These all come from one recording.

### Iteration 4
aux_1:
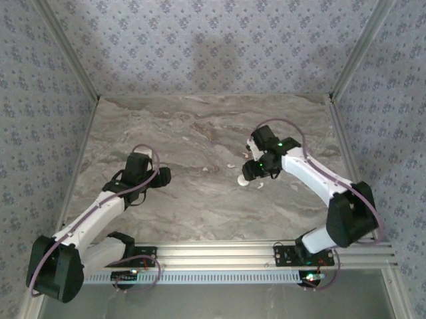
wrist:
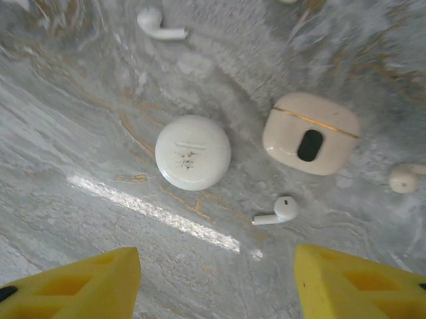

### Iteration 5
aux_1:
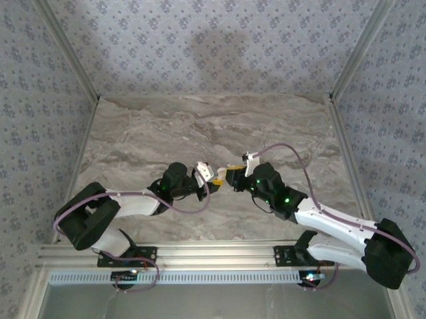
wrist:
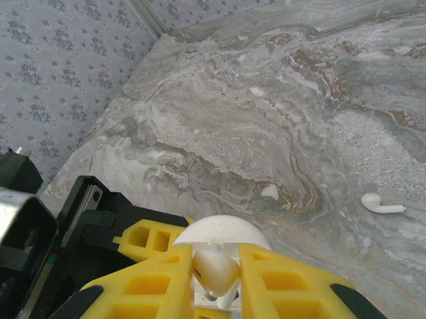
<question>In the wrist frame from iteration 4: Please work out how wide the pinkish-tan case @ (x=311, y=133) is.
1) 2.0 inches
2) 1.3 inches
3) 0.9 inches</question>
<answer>1)</answer>
